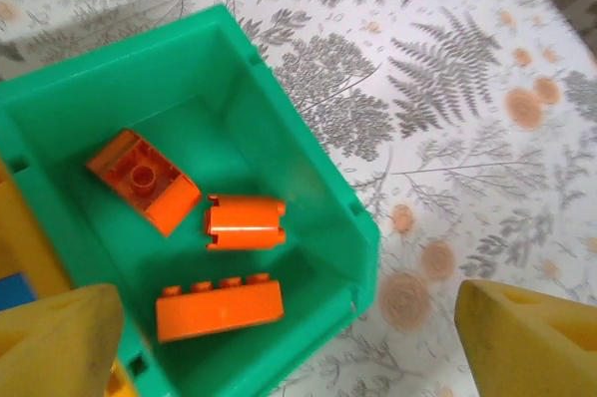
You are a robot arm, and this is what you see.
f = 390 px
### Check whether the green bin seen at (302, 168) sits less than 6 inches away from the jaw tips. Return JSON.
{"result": true}

